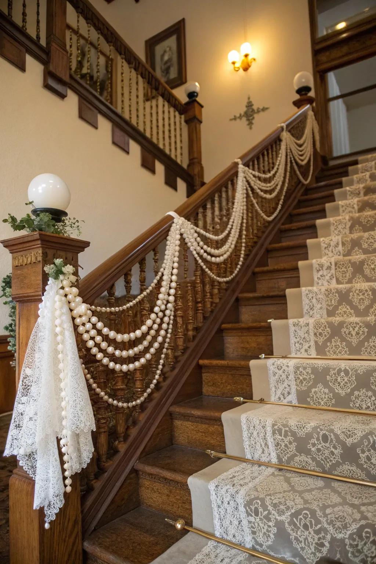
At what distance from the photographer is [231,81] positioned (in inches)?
197

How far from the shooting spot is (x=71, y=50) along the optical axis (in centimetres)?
273

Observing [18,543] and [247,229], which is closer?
[18,543]

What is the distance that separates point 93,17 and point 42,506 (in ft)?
11.3

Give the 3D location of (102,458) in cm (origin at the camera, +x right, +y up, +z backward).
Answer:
(-31, -64, -133)

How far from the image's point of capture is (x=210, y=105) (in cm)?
520

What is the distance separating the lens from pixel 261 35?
4.77m

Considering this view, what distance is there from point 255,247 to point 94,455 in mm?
1648

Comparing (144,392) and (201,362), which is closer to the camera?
(144,392)

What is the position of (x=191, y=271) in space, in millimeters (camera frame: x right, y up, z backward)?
(25, 84, -2980)

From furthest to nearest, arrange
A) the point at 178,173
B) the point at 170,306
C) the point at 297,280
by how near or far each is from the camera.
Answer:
1. the point at 178,173
2. the point at 297,280
3. the point at 170,306

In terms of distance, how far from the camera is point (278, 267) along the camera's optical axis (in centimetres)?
231

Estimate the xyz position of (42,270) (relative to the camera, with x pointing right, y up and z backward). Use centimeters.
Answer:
(-46, 4, -116)

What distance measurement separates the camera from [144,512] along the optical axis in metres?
1.37

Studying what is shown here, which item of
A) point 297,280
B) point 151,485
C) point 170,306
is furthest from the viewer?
point 297,280

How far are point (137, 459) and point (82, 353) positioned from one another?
0.51 m

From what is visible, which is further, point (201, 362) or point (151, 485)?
point (201, 362)

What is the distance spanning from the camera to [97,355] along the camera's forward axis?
1257 mm

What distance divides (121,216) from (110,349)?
207 centimetres

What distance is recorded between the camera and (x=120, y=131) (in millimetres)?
3227

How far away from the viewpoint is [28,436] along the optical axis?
1.05 metres

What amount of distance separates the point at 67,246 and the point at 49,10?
2.44 m

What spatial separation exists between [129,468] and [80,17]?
238 inches
